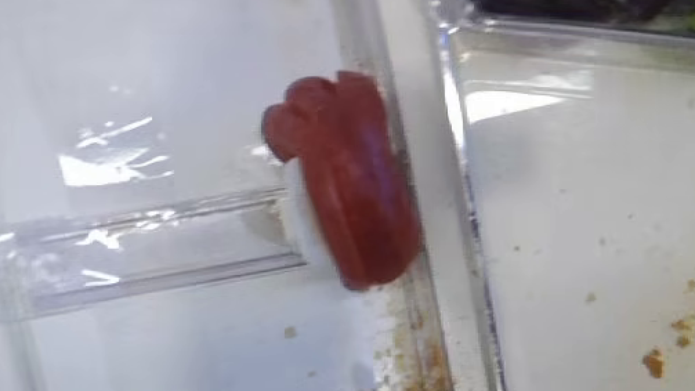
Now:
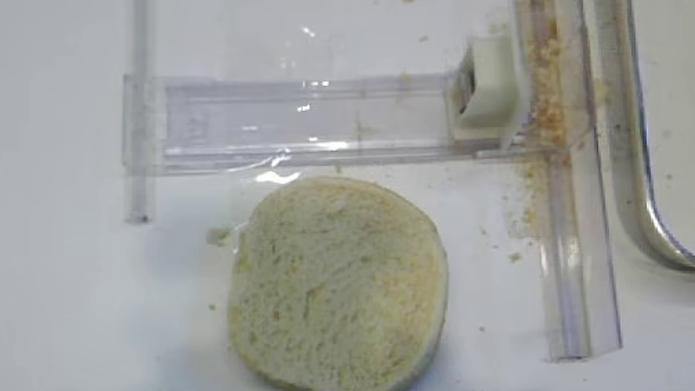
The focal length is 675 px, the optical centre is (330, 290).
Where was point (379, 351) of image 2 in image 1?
out of view
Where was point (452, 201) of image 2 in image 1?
out of view
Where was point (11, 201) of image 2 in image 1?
out of view
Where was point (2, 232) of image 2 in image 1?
out of view
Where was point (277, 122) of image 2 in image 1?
out of view
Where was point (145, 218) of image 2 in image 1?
out of view
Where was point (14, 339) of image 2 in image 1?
out of view
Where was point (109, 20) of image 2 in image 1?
out of view
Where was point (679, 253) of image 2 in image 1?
out of view
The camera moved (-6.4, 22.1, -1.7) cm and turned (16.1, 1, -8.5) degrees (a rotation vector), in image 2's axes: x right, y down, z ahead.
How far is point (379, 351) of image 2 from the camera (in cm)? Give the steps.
In image 1: out of view, so can't triangulate
Depth by eye ~ 24.9 cm
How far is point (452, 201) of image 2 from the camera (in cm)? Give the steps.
In image 1: out of view, so can't triangulate
Depth by eye ~ 27.6 cm
